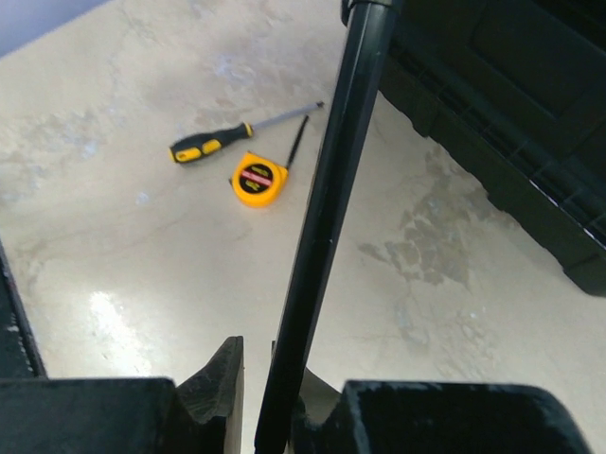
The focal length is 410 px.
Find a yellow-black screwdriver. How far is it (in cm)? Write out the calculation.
Position in the image: (202, 144)
Endpoints: (171, 156), (316, 102)
Size in the image = sqrt((316 - 171)^2 + (156 - 102)^2) = 155 px
Real size: about 19.4 cm
Depth = focal length * real size / size in the image = 410 * 19.4 / 155 = 51.3 cm
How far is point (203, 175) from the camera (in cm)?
50.6
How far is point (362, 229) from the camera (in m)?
0.460
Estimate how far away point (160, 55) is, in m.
0.578
